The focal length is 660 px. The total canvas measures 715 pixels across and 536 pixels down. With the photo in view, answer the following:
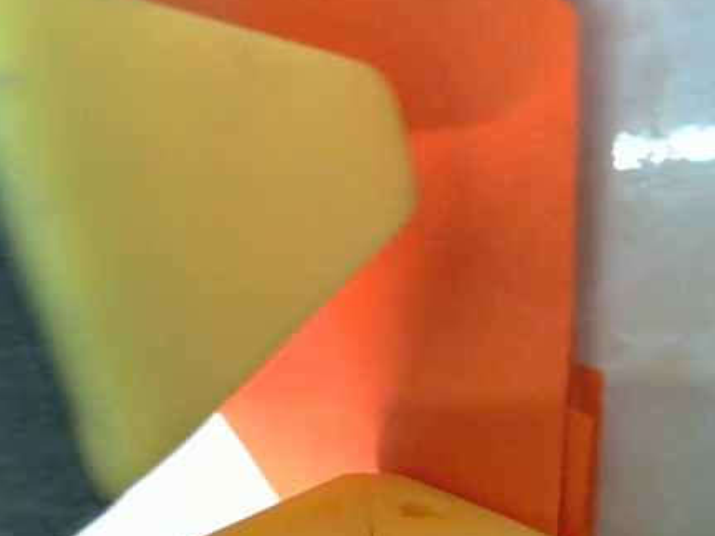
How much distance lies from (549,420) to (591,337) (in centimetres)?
1.2

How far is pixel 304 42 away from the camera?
8.6cm

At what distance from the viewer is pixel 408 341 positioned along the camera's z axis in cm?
8.9

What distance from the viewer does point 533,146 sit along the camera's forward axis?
7.2 cm

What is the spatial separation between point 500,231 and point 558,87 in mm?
18

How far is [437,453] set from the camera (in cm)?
9.0

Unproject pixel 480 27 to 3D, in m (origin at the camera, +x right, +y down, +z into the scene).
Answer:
(0.014, -0.027, 0.071)

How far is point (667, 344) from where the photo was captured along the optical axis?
0.069 meters

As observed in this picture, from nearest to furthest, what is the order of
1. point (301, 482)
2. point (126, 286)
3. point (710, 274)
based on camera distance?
point (126, 286) → point (710, 274) → point (301, 482)

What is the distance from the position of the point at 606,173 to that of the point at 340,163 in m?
0.029

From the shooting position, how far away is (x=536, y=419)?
0.079 m

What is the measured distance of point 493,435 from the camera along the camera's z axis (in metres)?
0.083

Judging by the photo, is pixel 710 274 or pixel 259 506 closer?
pixel 710 274

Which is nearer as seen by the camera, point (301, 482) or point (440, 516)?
point (440, 516)

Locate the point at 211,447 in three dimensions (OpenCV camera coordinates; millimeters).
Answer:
(-28, 35, 127)

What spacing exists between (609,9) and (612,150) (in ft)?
0.046

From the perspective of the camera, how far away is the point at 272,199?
54 millimetres

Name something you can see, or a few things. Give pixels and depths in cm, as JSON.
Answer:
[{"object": "paper", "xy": [488, 272], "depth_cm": 7.9}]
